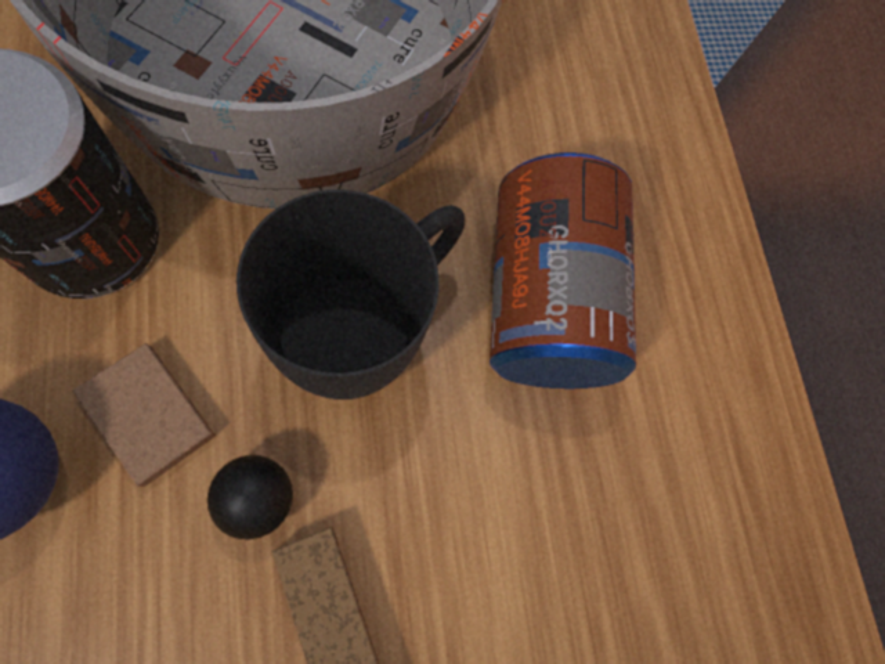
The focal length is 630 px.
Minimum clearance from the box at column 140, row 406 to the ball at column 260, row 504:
2.0 cm
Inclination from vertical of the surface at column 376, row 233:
2 deg
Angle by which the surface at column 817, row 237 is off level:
90 deg
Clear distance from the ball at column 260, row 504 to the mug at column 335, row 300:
3.7 cm
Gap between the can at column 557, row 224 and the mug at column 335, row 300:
2.0 cm
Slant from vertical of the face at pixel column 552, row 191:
64 deg
